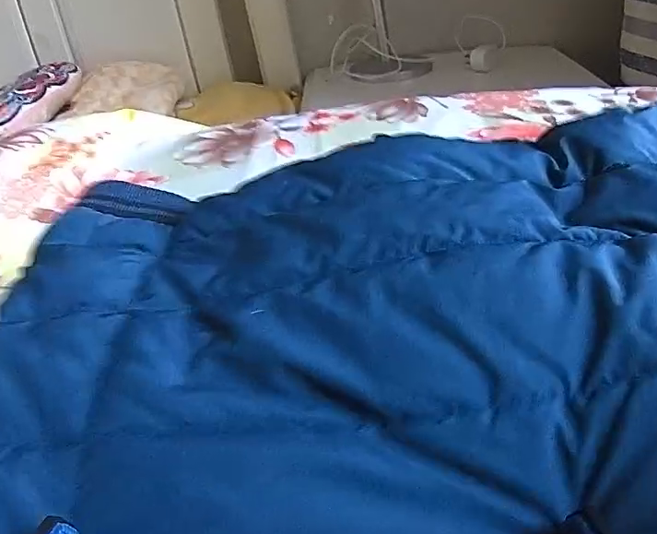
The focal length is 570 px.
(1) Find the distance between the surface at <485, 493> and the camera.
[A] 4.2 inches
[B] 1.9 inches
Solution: [A]
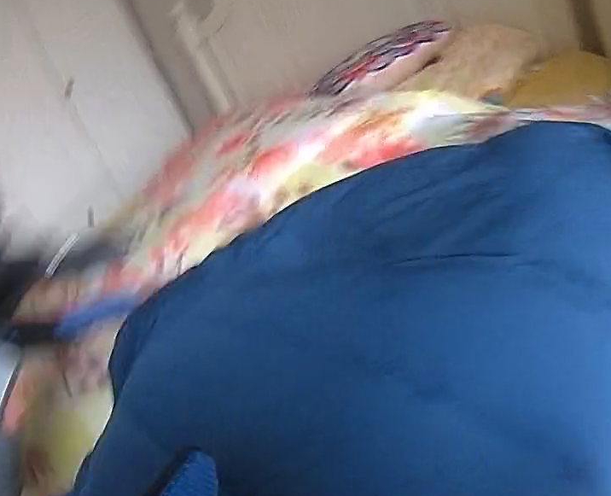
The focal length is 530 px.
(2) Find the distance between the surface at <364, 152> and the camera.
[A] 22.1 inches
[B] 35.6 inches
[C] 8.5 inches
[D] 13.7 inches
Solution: [A]
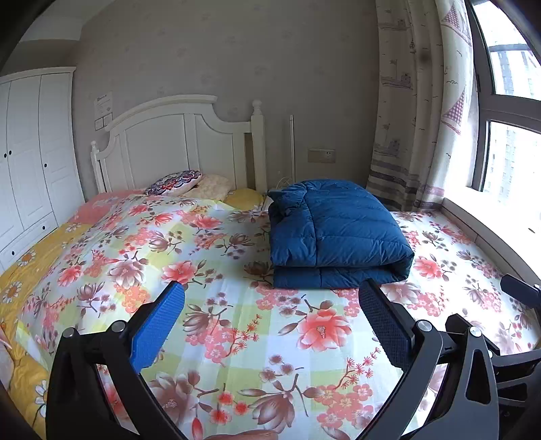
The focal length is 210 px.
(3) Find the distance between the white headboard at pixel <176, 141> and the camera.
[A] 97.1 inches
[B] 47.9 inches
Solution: [B]
